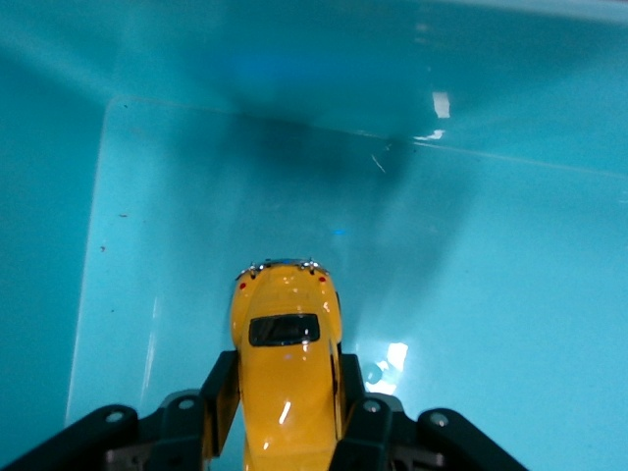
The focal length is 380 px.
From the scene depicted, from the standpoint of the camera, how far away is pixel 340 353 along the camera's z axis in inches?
5.99

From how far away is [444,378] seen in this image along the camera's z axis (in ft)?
0.581

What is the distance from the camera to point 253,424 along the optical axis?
12.9 cm

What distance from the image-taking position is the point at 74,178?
17.2 cm

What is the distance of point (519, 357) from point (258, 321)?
0.123 m

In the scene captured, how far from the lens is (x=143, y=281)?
0.187m

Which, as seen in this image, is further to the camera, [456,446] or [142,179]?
[142,179]

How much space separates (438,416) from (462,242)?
3.41 inches

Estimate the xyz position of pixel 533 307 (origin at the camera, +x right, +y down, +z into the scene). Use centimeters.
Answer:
(9.9, 3.2, 17.1)

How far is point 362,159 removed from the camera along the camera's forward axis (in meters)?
0.173

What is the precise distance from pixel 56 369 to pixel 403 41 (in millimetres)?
207

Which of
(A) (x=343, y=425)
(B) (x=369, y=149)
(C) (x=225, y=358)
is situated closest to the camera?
(A) (x=343, y=425)

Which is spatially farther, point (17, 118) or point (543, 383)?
point (543, 383)

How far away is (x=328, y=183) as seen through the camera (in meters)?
0.175

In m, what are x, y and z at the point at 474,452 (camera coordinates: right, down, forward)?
(0.039, 0.054, 0.094)

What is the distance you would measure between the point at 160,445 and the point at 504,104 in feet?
0.446

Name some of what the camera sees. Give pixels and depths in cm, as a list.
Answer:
- car (286, 384): 12.8 cm

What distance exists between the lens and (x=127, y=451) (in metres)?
0.103
